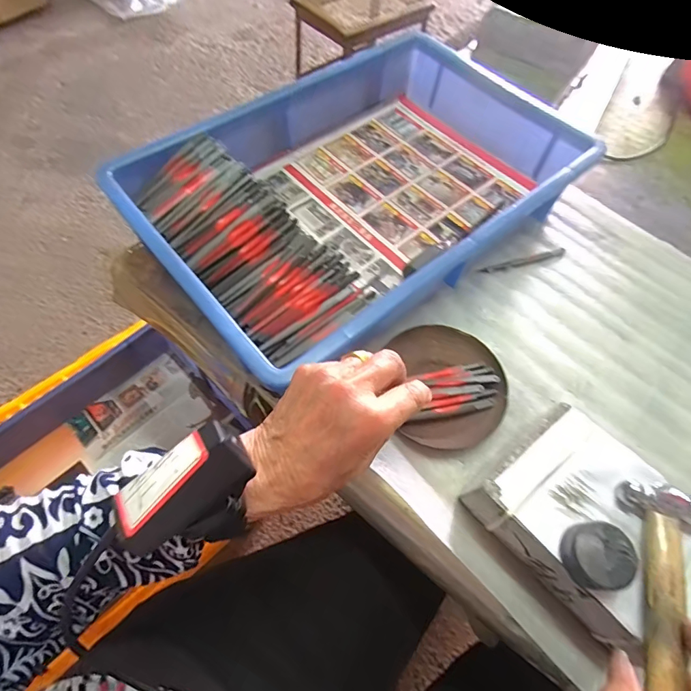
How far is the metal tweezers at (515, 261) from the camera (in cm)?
46.2
